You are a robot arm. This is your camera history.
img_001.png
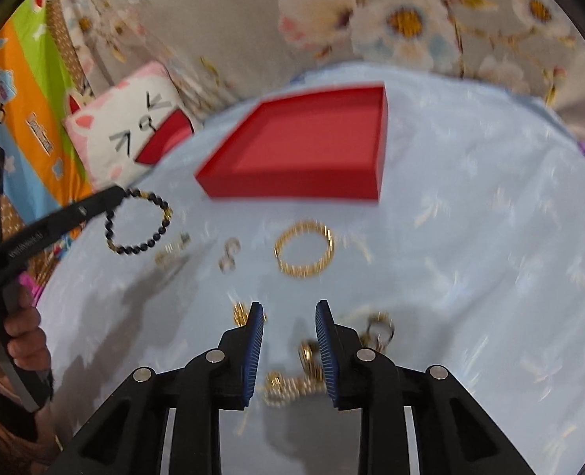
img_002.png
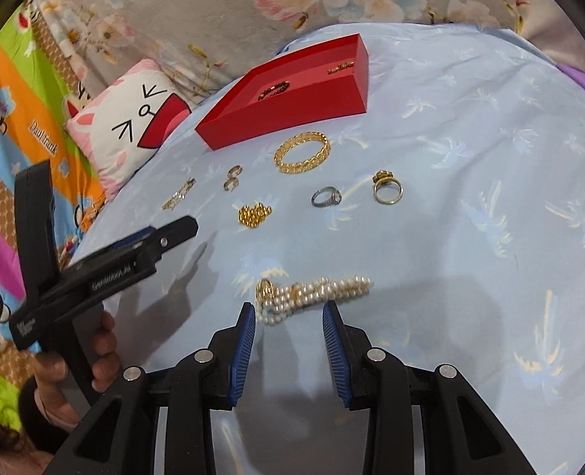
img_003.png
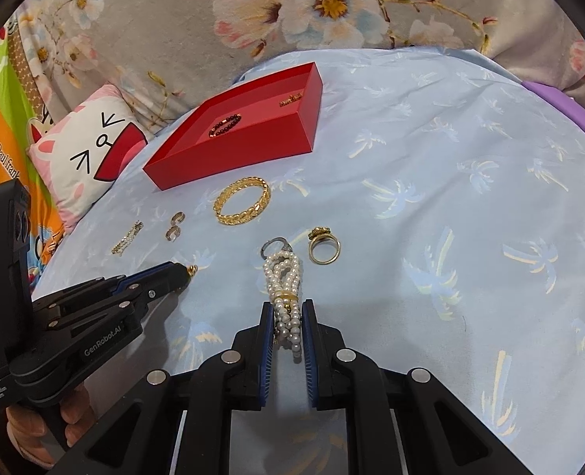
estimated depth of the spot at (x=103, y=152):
47.2 cm
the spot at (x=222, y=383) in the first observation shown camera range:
6.0 cm
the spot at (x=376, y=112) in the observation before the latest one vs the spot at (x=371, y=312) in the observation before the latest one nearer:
the spot at (x=371, y=312) in the observation before the latest one
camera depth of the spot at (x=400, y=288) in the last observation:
12.2 cm
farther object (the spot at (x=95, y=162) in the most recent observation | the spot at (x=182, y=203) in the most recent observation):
the spot at (x=95, y=162) in the most recent observation
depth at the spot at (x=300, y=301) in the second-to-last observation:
13.1 cm
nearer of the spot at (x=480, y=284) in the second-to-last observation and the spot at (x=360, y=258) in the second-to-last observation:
the spot at (x=480, y=284) in the second-to-last observation
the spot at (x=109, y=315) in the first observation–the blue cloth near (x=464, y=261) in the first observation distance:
41.8 cm
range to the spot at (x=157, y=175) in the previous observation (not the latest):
42.8 cm
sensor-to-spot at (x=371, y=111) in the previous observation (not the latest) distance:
23.6 cm
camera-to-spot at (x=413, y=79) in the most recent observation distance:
29.9 cm
